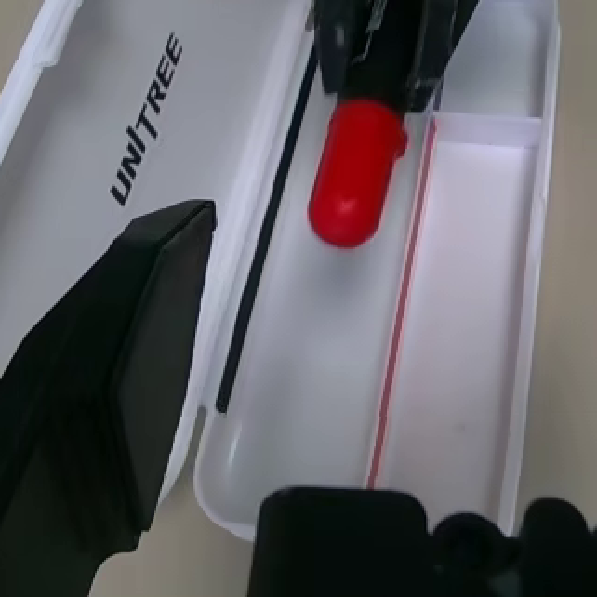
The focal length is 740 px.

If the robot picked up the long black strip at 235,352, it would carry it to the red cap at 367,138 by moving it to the right in the frame.
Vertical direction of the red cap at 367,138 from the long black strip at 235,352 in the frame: up
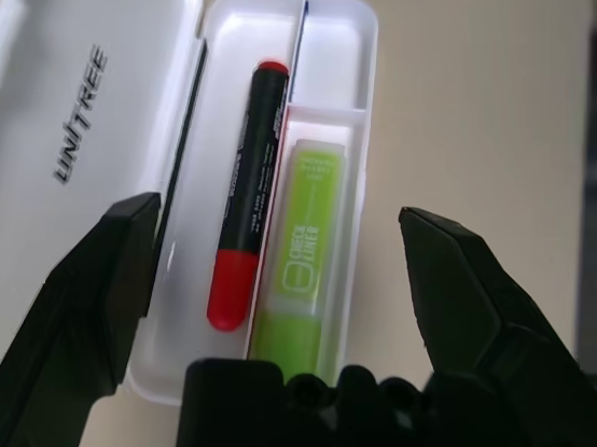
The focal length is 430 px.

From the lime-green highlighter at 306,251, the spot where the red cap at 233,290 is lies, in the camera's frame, 0.031 m left, 0.016 m down and 0.001 m back.
